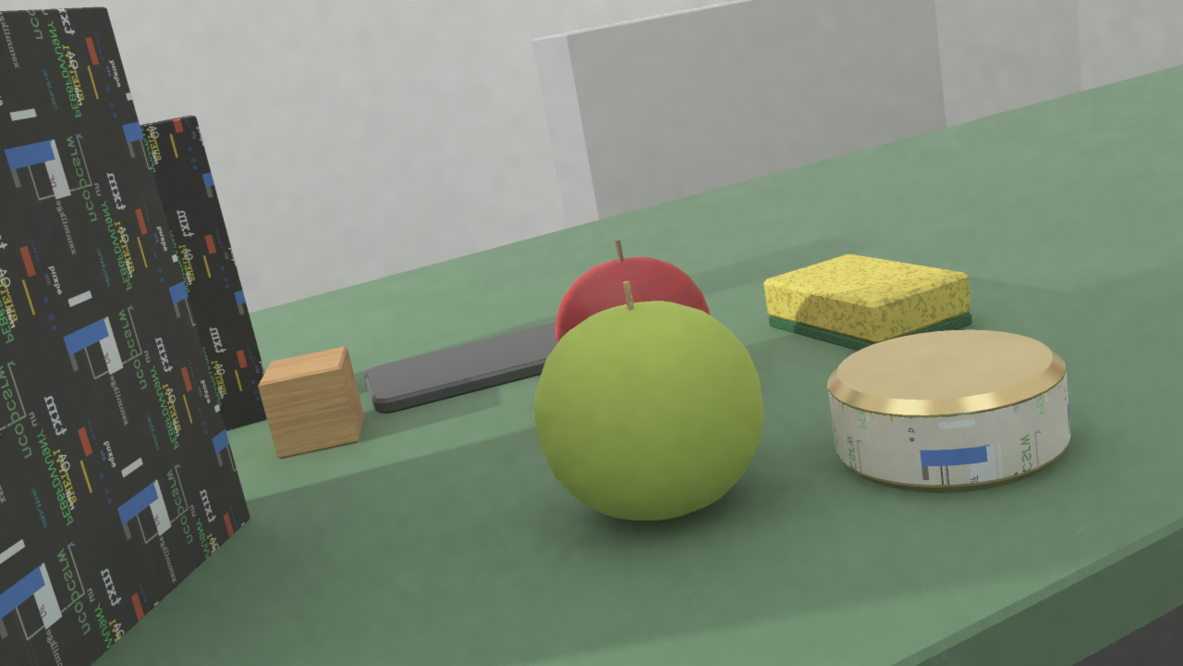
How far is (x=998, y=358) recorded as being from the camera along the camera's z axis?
41.2 centimetres

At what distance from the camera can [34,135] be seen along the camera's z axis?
1.259 feet

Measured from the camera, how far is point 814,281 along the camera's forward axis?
59.4 cm

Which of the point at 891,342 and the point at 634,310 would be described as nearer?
the point at 634,310

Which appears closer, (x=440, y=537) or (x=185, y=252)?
(x=440, y=537)

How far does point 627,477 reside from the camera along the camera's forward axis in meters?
0.379

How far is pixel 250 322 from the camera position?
2.003 feet

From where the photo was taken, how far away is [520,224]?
292.3cm

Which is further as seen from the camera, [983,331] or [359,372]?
[359,372]

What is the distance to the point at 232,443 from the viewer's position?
594 millimetres

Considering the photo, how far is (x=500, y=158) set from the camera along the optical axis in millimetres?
2873

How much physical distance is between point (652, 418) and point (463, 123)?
2.546m

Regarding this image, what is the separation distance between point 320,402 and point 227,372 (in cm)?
9.0

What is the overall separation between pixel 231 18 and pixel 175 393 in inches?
96.18

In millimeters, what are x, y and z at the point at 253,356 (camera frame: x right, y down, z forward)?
(-185, 13, 615)

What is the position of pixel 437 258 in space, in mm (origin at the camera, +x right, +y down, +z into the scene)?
(-397, -192, 2895)

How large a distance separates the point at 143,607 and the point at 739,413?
0.750ft
